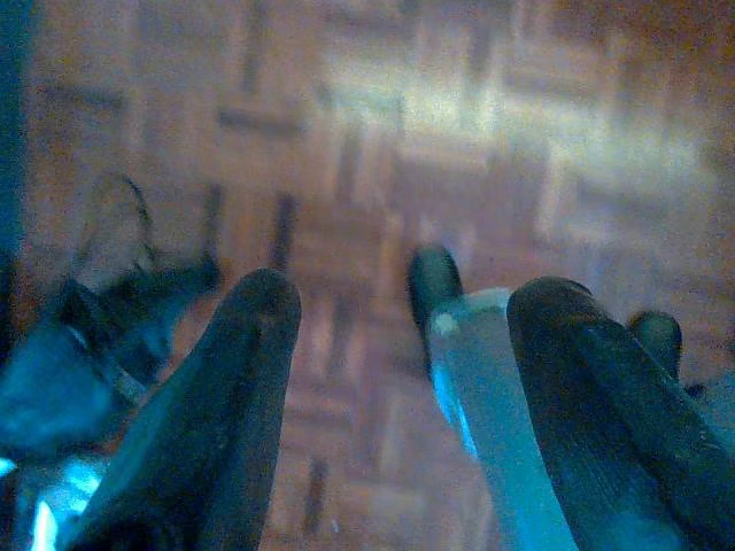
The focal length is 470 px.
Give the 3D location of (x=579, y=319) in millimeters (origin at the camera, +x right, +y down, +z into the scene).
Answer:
(36, 7, 79)

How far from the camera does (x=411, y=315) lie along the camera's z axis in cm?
67.3

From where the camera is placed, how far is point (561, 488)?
0.077m

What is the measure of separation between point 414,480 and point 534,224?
1.344ft

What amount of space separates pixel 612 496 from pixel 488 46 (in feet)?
2.231

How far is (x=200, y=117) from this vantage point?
663 millimetres

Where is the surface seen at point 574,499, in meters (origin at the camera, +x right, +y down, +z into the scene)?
(0.032, 0.035, 0.073)

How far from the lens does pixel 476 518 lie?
2.278 ft

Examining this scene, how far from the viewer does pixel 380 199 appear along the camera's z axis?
657mm

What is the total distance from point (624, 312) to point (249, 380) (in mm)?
707

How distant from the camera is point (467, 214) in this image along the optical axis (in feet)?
2.147

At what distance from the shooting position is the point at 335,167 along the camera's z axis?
658 mm

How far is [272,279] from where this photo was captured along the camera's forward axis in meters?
0.104

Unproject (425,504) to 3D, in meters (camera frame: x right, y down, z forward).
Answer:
(0.085, 0.338, 0.698)

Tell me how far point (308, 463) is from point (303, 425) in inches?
2.31

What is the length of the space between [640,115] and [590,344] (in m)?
0.695

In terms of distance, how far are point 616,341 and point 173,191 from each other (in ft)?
2.273

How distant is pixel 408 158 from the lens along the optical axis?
651 mm
